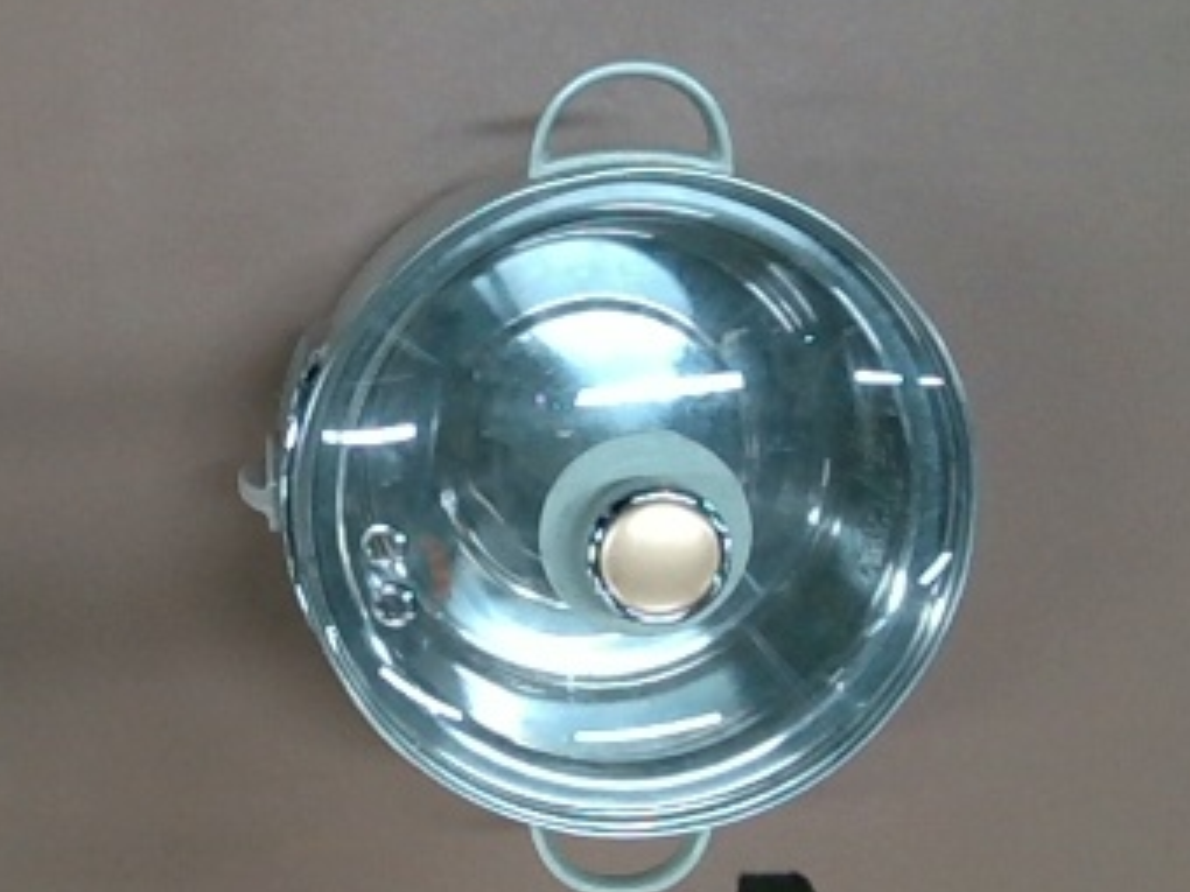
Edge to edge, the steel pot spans 0.236 meters.
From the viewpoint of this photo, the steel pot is 0.433 meters away.
